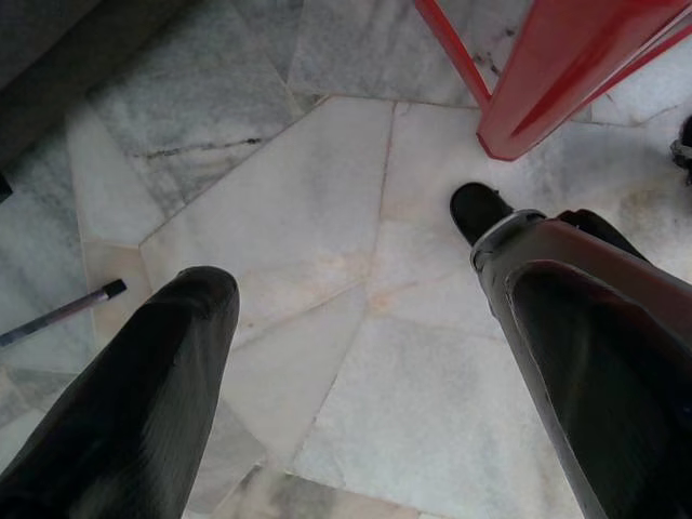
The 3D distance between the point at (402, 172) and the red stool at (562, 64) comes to 14.8 inches.
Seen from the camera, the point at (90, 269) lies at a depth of 29.8 inches.
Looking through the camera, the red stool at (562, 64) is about 9.8 inches away.
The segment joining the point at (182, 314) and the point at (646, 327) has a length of 3.0 inches.
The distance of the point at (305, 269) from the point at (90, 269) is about 15.3 inches.
